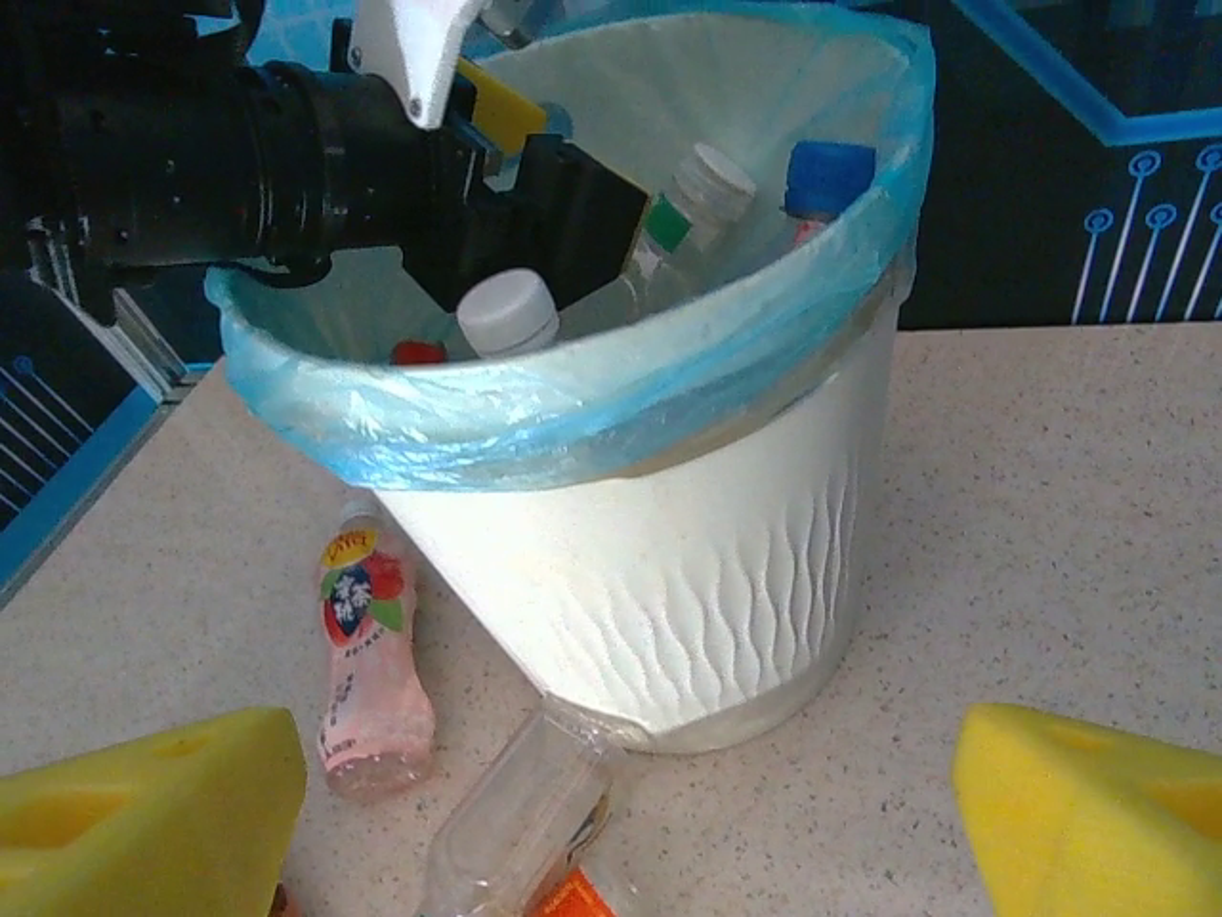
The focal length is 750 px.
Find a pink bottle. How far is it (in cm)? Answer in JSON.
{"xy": [363, 660], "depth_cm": 43.6}
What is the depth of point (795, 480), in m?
0.262
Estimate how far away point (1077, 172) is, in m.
0.493
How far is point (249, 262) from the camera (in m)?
0.273
